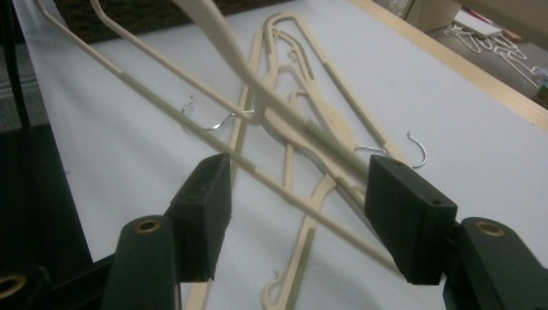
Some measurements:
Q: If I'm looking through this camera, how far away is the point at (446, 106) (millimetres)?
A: 361
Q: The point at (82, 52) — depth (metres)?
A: 0.339
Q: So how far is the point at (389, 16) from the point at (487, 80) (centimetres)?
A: 21.3
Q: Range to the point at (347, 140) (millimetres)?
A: 300
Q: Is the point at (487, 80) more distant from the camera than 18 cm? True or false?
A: True
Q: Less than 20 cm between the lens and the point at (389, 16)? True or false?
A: False
